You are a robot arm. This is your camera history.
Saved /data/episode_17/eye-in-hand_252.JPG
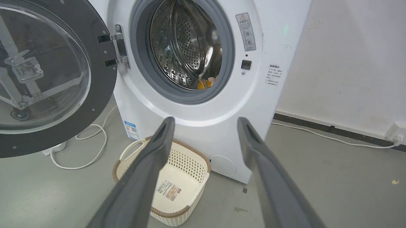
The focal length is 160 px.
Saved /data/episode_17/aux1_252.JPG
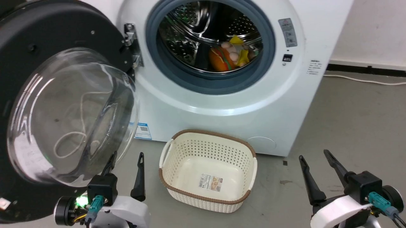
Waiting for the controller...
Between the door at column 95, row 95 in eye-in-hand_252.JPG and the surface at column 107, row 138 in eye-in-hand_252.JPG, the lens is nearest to the door at column 95, row 95 in eye-in-hand_252.JPG.
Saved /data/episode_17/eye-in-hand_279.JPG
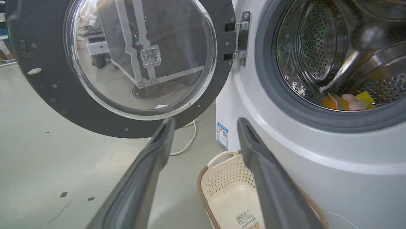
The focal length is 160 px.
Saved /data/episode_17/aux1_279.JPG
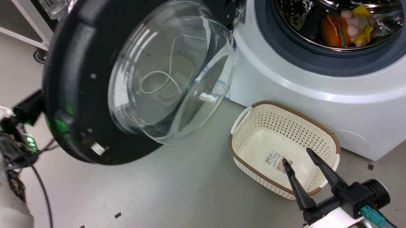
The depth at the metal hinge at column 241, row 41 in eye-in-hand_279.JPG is 43 centimetres.
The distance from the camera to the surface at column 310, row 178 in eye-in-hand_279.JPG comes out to 39 centimetres.
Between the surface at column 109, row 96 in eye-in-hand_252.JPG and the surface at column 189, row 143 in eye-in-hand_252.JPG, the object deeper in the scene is the surface at column 189, row 143 in eye-in-hand_252.JPG.
